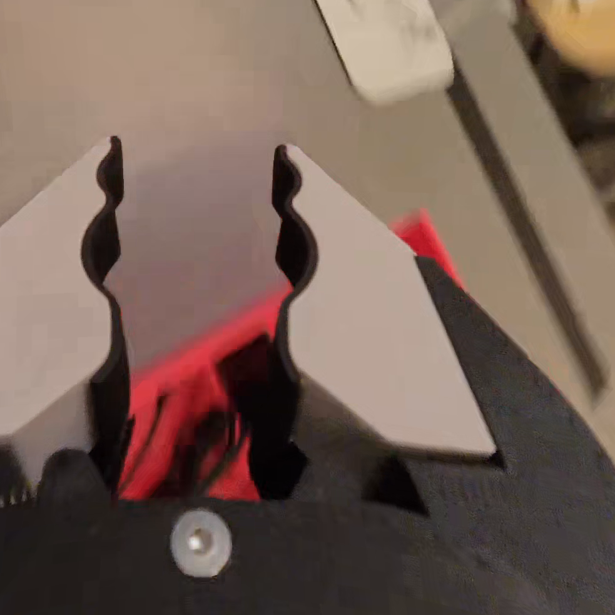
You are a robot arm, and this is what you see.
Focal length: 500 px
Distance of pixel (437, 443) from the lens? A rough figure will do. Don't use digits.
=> seven centimetres
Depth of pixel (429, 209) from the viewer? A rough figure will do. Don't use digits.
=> fifty-three centimetres
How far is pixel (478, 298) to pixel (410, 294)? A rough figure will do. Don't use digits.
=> forty-nine centimetres
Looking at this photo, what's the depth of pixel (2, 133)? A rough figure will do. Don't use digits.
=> twenty-eight centimetres
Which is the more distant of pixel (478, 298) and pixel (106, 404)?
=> pixel (478, 298)
